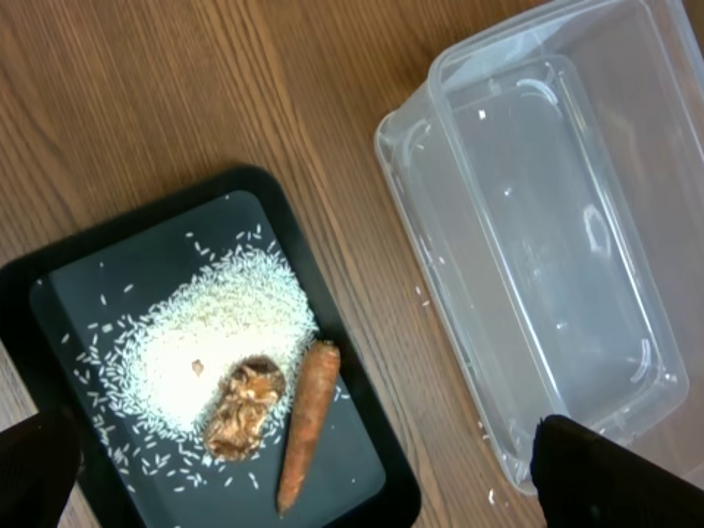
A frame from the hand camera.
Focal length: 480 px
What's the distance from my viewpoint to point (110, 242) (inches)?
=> Roughly 11.9 inches
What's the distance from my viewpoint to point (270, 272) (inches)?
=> Roughly 13.3 inches
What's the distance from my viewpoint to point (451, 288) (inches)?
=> Roughly 14.6 inches
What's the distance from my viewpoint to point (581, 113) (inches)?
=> Roughly 16.3 inches
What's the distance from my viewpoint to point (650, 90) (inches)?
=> Roughly 13.9 inches
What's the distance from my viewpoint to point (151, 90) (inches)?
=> Roughly 12.5 inches
